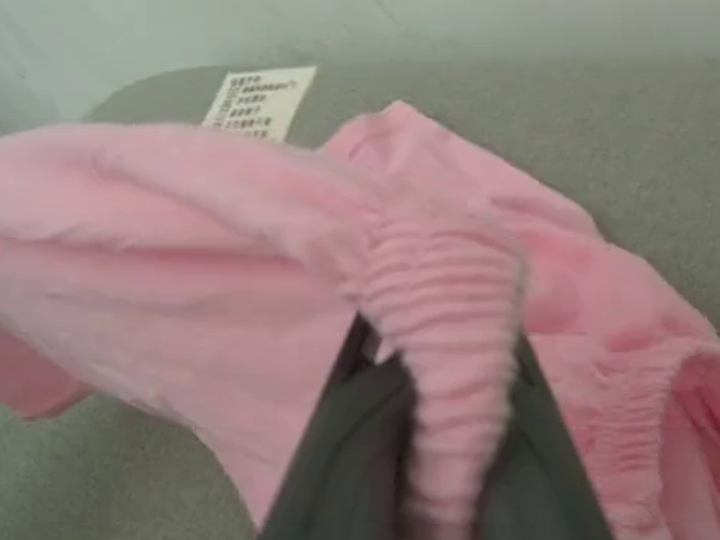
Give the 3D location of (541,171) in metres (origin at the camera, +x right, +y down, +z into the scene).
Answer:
(0.086, -0.046, 0.341)

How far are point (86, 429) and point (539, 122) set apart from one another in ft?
0.87

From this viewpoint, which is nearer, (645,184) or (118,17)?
(645,184)

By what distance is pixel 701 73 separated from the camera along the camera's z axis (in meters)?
0.34

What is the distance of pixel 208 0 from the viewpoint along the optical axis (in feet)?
2.44

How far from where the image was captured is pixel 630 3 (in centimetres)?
47.9

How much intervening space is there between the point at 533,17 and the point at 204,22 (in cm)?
39.4

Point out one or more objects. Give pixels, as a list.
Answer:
- elastic band [446, 281]

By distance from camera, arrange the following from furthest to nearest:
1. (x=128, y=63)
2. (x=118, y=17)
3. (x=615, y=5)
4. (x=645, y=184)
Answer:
(x=128, y=63)
(x=118, y=17)
(x=615, y=5)
(x=645, y=184)

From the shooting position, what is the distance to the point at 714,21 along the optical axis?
0.46m

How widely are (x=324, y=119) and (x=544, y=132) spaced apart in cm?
15.7

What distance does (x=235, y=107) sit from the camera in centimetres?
53.5

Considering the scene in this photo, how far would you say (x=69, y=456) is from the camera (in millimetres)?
367

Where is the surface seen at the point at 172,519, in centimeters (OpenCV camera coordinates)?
(-7.3, 9.8, 31.3)

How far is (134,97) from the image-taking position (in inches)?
25.62

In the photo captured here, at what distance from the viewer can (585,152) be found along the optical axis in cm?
33.7

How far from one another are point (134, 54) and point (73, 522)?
27.90 inches
